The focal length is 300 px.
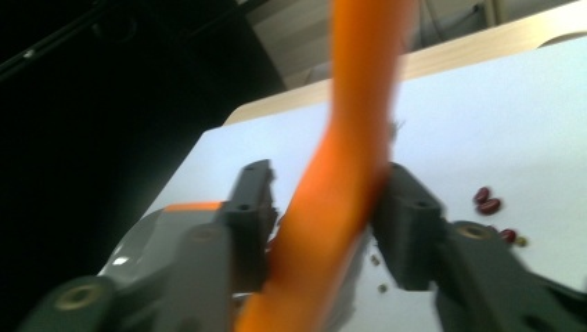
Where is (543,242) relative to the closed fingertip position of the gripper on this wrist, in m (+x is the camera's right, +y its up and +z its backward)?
(0.137, -0.036, -0.061)

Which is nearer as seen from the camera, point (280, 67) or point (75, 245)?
point (75, 245)

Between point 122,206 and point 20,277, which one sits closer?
point 20,277

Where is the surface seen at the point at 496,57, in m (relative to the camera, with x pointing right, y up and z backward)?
(0.224, 0.120, -0.326)

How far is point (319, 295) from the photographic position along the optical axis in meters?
0.08

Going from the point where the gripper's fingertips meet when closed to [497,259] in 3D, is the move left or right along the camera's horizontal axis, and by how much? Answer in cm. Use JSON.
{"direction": "right", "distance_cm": 2.9}

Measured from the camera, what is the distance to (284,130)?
0.43m

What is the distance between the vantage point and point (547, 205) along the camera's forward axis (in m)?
0.18

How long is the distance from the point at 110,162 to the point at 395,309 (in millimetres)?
789

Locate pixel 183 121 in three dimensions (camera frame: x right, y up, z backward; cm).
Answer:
(-34.9, 14.6, -96.3)

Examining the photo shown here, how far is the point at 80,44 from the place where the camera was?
761mm

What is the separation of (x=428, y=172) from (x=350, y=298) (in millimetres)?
120

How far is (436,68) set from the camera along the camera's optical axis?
36.9 cm

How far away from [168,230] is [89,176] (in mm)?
454

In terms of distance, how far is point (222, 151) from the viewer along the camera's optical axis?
0.50m

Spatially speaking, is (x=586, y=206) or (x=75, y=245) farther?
(x=75, y=245)

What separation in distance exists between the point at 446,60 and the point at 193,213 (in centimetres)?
38.0

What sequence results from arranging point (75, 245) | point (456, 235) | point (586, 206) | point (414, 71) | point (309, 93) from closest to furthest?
1. point (456, 235)
2. point (586, 206)
3. point (414, 71)
4. point (309, 93)
5. point (75, 245)

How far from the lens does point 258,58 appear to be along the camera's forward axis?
1297 mm

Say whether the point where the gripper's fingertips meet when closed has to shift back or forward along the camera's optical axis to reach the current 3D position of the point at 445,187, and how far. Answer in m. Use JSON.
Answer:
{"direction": "forward", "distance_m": 0.119}

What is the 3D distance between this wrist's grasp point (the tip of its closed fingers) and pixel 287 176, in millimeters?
241

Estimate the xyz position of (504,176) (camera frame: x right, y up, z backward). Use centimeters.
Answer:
(15.1, -0.7, -21.2)

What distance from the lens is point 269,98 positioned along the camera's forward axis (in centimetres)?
59.9

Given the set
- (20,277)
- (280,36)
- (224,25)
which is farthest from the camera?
(280,36)

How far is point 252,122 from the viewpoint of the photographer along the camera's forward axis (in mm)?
513

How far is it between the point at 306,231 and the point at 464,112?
255 mm

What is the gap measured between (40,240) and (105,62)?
0.47 meters
